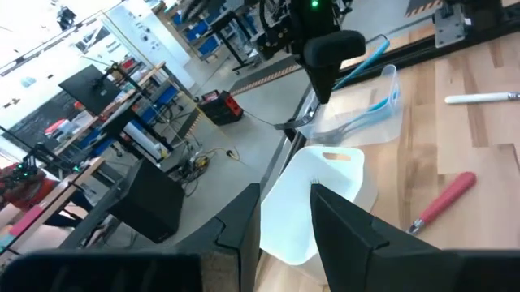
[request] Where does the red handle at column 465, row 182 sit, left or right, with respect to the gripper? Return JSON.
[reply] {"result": "right"}
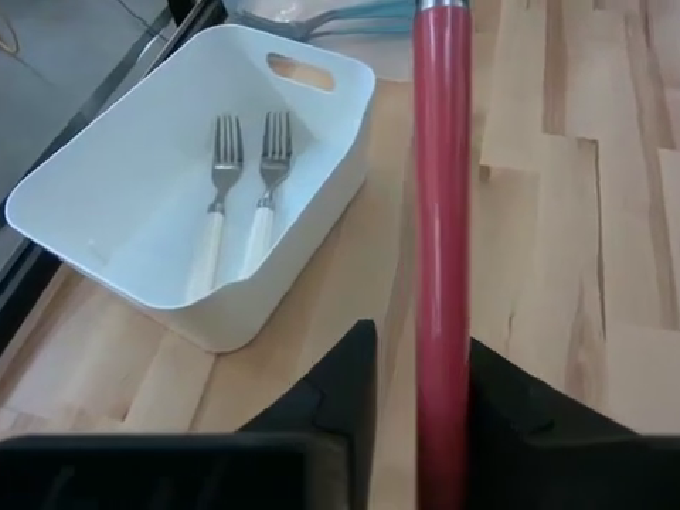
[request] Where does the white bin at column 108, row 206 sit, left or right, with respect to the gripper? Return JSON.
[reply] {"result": "left"}
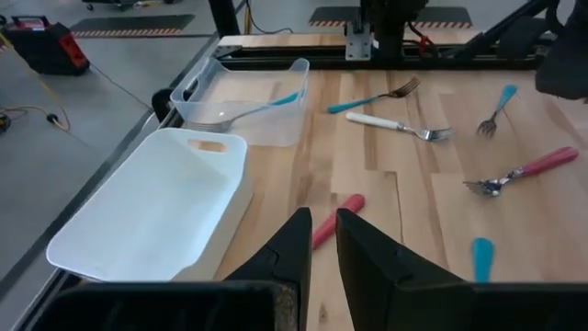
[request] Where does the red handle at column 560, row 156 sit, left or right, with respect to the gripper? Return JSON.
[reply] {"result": "right"}
